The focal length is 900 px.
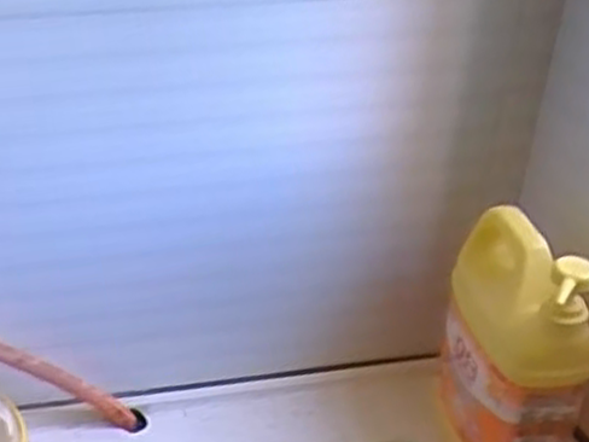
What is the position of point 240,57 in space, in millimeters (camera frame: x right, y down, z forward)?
(-40, -121, 676)

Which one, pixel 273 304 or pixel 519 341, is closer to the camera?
pixel 519 341

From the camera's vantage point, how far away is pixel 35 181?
0.674m

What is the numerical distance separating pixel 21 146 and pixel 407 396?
1.338ft

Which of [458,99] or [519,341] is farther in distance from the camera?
[458,99]

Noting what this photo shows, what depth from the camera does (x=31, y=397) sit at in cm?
79.2

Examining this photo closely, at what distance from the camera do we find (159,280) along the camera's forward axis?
77.3cm

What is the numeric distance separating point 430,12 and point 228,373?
0.366m

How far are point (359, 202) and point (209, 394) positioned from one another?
0.739ft

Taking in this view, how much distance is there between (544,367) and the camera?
0.659 metres

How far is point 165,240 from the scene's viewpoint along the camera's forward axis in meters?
0.753

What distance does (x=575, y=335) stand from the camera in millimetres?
646

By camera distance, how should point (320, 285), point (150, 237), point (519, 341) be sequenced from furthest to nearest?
point (320, 285), point (150, 237), point (519, 341)

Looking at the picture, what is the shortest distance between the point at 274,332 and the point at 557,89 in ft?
1.033

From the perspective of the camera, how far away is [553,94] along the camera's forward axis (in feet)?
2.469

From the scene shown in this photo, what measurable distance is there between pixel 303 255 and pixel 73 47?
28.4cm

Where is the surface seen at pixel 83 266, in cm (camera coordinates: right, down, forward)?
(-17.5, 3.7, 73.9)

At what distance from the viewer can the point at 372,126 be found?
74.4cm

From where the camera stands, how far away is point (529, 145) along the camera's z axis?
2.607 feet

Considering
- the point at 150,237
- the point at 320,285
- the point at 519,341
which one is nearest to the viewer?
the point at 519,341

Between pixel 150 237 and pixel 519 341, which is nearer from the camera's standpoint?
pixel 519 341

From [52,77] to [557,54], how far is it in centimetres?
39.4

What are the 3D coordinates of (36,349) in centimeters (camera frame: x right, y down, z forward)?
(-22.5, 11.3, 77.0)
